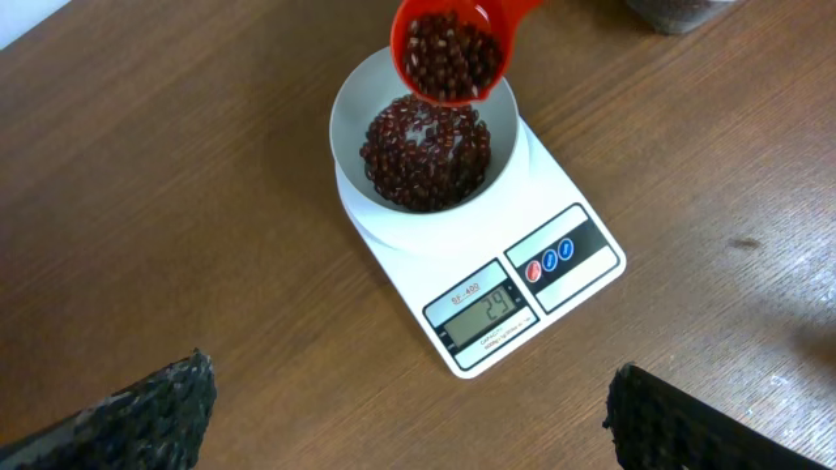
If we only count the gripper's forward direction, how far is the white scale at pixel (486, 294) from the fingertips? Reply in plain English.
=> The gripper's remaining advance to be level with the white scale is 18.9 cm.
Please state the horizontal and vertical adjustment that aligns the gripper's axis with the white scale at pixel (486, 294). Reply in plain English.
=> The in-plane displacement from the gripper axis to the white scale at pixel (486, 294) amounts to 5.0 cm to the right and 10.3 cm down.
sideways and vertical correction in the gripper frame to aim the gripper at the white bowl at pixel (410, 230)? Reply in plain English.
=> To line the gripper up with the white bowl at pixel (410, 230) in its own frame, it should move 0.5 cm to the left and 5.8 cm down.
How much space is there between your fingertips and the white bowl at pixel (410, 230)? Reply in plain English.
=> The white bowl is located 21.3 cm from the end effector's fingertips.
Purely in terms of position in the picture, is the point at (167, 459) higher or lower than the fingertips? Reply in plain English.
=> The point at (167, 459) is lower in the picture.
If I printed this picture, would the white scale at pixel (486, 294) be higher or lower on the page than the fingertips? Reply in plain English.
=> The white scale at pixel (486, 294) is higher in the picture.
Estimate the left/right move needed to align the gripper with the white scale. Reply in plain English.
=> Taken left-right from the claw, the white scale is located 5.0 cm to the right.
